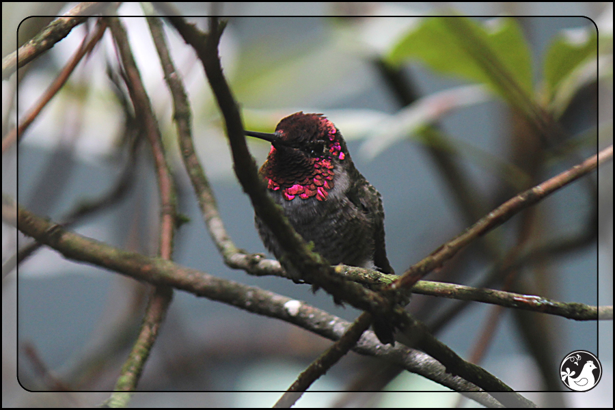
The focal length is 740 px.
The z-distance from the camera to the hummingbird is 25.6 centimeters.
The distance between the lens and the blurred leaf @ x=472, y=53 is 26.6 centimeters.
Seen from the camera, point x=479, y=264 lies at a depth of 33.5 centimeters.
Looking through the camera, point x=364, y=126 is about 28.1 centimeters away.
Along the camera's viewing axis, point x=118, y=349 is 29.7 centimeters out.
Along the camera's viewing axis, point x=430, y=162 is 35.4 centimeters out.
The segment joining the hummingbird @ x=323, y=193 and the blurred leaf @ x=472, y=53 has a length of 7.4 centimeters.
